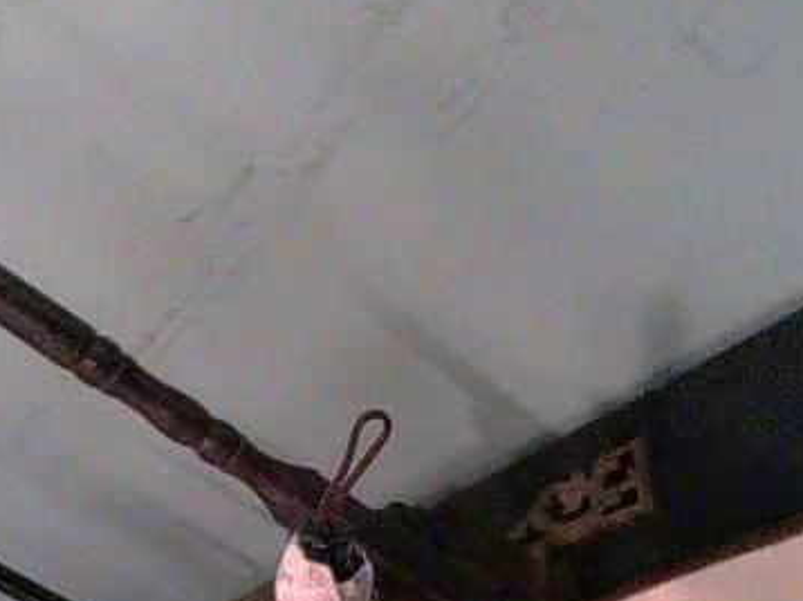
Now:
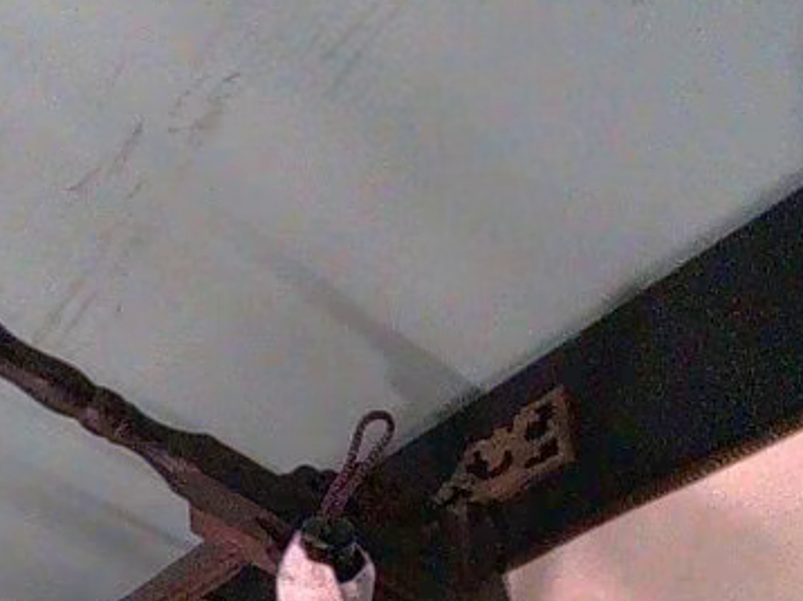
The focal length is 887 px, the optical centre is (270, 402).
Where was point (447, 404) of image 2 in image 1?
[524, 444]
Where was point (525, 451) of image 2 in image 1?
[604, 498]
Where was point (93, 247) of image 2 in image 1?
[195, 276]
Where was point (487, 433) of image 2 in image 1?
[565, 477]
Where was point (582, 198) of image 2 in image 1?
[675, 256]
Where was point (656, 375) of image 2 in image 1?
[740, 433]
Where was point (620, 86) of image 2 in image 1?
[722, 152]
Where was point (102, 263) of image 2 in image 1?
[201, 291]
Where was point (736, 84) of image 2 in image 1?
out of view
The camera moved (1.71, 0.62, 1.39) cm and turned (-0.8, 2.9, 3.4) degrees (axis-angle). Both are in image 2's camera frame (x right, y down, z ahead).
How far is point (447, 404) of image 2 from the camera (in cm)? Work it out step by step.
Same point in image 1: (524, 444)
Lens distortion: small
Without the rotation = (524, 444) rotated by (0.8, -2.9, -3.4) degrees = (478, 418)
Shift in x = 478 - 447 = 31 px
Pixels from centre = 478 - 270 = 208 px
Depth = (focal length * move right - pixels from centre * move ahead) / shift = (887 * 1.71 - 208 * 1.39) / 31 = (1516.77 - 289.12) / 31 = 1227.65 / 31 = 39.6 cm
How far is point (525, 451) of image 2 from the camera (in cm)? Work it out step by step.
Same point in image 1: (604, 498)
Lens distortion: small
Without the rotation = (604, 498) rotated by (0.8, -2.9, -3.4) degrees = (558, 466)
Shift in x = 558 - 525 = 33 px
Pixels from centre = 558 - 270 = 288 px
Depth = (focal length * move right - pixels from centre * move ahead) / shift = (887 * 1.71 - 288 * 1.39) / 33 = (1516.77 - 400.32) / 33 = 1116.45 / 33 = 33.8 cm
